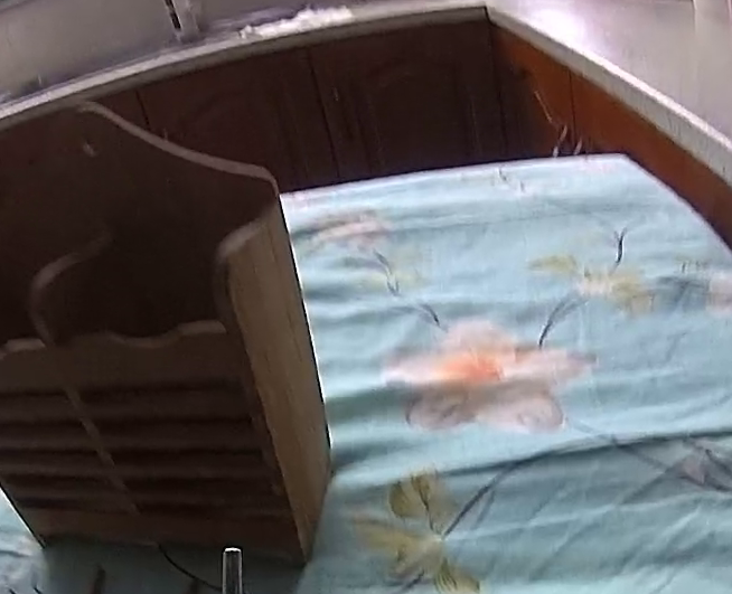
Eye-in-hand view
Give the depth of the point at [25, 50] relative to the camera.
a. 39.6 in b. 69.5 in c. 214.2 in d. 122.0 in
b.
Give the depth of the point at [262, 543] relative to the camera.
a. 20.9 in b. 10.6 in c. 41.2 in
b.
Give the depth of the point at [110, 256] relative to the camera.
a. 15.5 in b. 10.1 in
b.
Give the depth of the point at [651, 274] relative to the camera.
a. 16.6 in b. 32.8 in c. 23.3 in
a.
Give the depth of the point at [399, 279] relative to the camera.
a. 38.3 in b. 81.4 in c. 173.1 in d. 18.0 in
d.
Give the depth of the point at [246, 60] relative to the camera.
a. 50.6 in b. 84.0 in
a.
